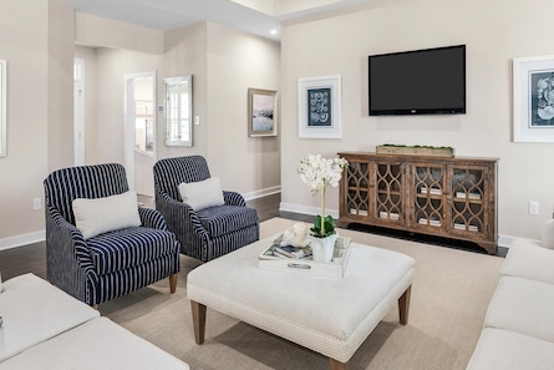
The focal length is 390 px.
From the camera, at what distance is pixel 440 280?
9.98 ft

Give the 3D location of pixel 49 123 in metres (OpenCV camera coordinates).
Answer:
(-2.51, -0.68, 4.21)

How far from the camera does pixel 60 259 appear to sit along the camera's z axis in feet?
8.41

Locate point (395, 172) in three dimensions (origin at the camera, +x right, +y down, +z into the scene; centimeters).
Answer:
(125, -14, 413)

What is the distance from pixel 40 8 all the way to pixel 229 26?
8.01 feet

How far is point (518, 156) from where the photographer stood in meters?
3.77

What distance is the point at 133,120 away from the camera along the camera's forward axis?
260 inches

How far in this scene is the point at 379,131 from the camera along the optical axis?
4603 millimetres

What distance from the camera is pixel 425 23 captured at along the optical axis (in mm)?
4147

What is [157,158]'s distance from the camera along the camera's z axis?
619 centimetres

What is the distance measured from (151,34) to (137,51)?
13.3 inches

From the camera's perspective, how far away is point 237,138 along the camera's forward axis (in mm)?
5897

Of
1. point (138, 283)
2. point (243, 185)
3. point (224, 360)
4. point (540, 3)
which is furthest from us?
point (243, 185)

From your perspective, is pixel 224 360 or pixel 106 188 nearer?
pixel 224 360

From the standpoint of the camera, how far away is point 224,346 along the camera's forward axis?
2.19m

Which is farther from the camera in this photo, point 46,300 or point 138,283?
point 138,283

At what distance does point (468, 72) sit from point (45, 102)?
4514 mm

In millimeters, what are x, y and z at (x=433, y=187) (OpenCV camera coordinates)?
(1580, 16, 3931)

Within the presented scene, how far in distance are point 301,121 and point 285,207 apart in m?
1.22

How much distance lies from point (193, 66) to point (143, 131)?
1.93 m

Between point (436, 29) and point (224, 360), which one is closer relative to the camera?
point (224, 360)

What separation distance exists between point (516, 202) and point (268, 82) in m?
4.05

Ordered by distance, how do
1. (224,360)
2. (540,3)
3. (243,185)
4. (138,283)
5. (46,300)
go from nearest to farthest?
(46,300) → (224,360) → (138,283) → (540,3) → (243,185)
